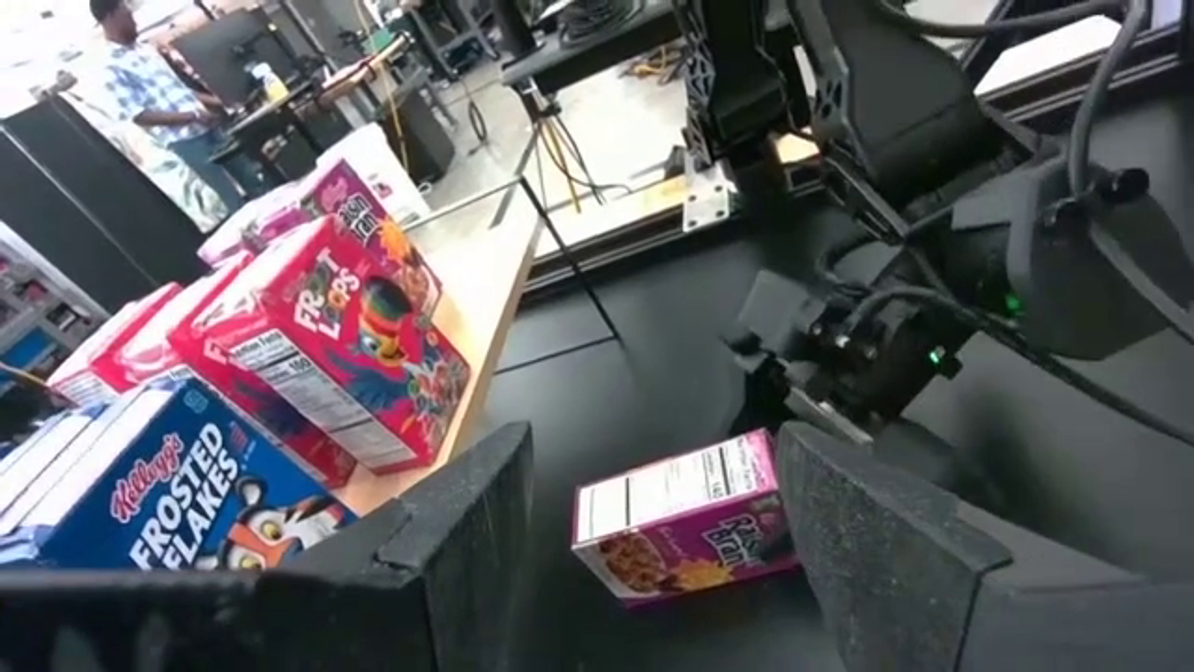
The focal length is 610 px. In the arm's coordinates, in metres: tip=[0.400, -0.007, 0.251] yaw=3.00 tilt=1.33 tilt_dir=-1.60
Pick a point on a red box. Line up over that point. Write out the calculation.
Red box: pixel (88, 379)
Spot straight below the gripper: below the picture
Error right in the picture ~ -0.300 m
Error up in the picture ~ 0.163 m
Picture right, in the arm's axes = (cos(yaw), sin(yaw)) = (cos(3.00), sin(3.00)) = (-0.990, 0.141)
Picture up, in the arm's axes = (-sin(yaw), cos(yaw)) = (-0.141, -0.990)
Move = error right * picture right + error up * picture up = -0.300 * (-0.990, 0.141) + 0.163 * (-0.141, -0.990) = (0.274, -0.204) m
Target = tip + move = (0.400, -0.007) + (0.274, -0.204) = (0.674, -0.211) m
Distance to move = sqrt(0.274**2 + (-0.204)**2) = 0.342 m
Already lined up (within 0.02 m)? 0.342 >= 0.02, so no
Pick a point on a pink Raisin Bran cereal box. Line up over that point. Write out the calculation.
Pink Raisin Bran cereal box: pixel (681, 521)
Spot straight below the gripper: below the picture
Error right in the picture ~ -0.048 m
Error up in the picture ~ 0.125 m
Picture right, in the arm's axes = (cos(yaw), sin(yaw)) = (cos(3.00), sin(3.00)) = (-0.990, 0.141)
Picture up, in the arm's axes = (-sin(yaw), cos(yaw)) = (-0.141, -0.990)
Move = error right * picture right + error up * picture up = -0.048 * (-0.990, 0.141) + 0.125 * (-0.141, -0.990) = (0.030, -0.131) m
Target = tip + move = (0.400, -0.007) + (0.030, -0.131) = (0.430, -0.138) m
Distance to move = sqrt(0.030**2 + (-0.131)**2) = 0.134 m
Already lined up (within 0.02 m)? 0.134 >= 0.02, so no
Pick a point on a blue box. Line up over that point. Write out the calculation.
Blue box: pixel (180, 495)
Spot straight below the gripper: below the picture
Error right in the picture ~ -0.174 m
Error up in the picture ~ 0.058 m
Picture right, in the arm's axes = (cos(yaw), sin(yaw)) = (cos(3.00), sin(3.00)) = (-0.990, 0.141)
Picture up, in the arm's axes = (-sin(yaw), cos(yaw)) = (-0.141, -0.990)
Move = error right * picture right + error up * picture up = -0.174 * (-0.990, 0.141) + 0.058 * (-0.141, -0.990) = (0.164, -0.082) m
Target = tip + move = (0.400, -0.007) + (0.164, -0.082) = (0.564, -0.089) m
Distance to move = sqrt(0.164**2 + (-0.082)**2) = 0.183 m
Already lined up (within 0.02 m)? 0.183 >= 0.02, so no
